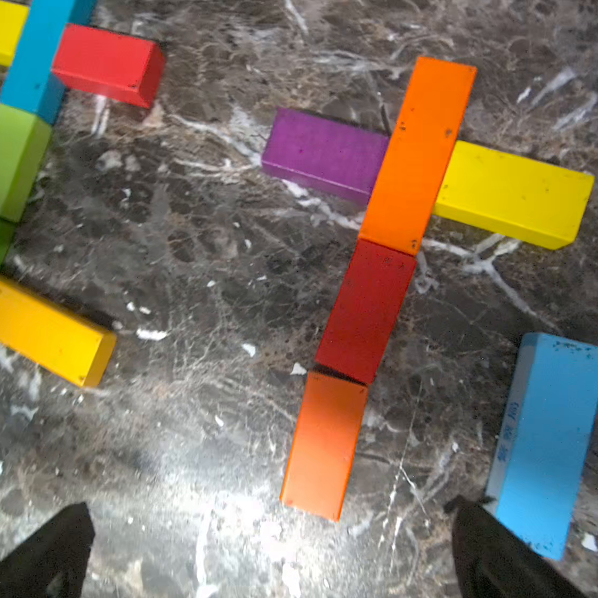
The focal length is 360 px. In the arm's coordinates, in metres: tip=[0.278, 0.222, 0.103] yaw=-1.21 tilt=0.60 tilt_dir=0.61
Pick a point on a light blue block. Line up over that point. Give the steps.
Light blue block: pixel (547, 437)
Where the gripper would land: (294, 450)
Error right in the image: about 0.110 m
Error up in the image: about 0.010 m
Image right, in the arm's axes = (cos(yaw), sin(yaw)) = (cos(-1.21), sin(-1.21)) = (0.353, -0.936)
Image up, in the arm's axes = (-sin(yaw), cos(yaw)) = (0.936, 0.353)
Move = error right * image right + error up * image up = 0.110 * (0.353, -0.936) + 0.010 * (0.936, 0.353) = (0.048, -0.099) m
New position = tip + move = (0.278, 0.222) + (0.048, -0.099) = (0.326, 0.123) m
Length of the move = sqrt(0.048^2 + (-0.099)^2) = 0.110 m
Lined up before the move (within 0.02 m)? 0.110 >= 0.02, so no
